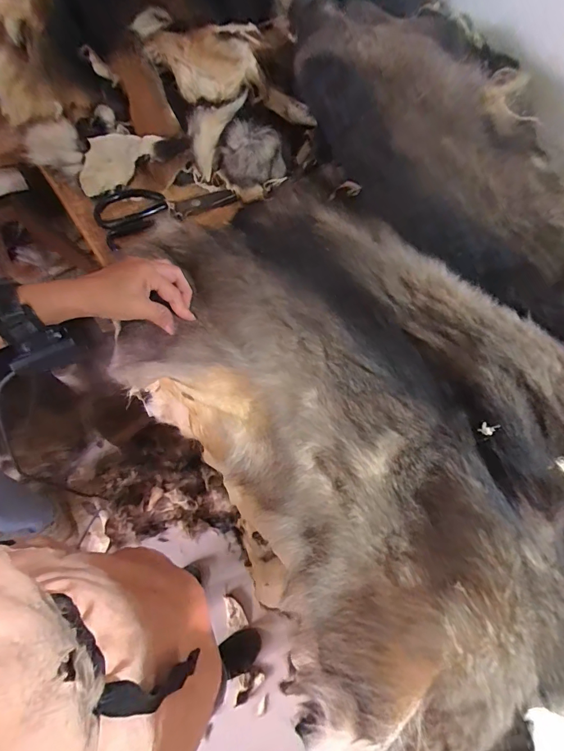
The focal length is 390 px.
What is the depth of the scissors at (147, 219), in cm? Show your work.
Opposite edges: (106, 243), (234, 192)
True size across the line of sight ≈ 19.4 cm
Size in the image = sqrt((234 - 106)^2 + (243 - 192)^2) = 138 px
Distance = focal length * true size / size in the image = 390 * 19.4 / 138 = 54.8 cm
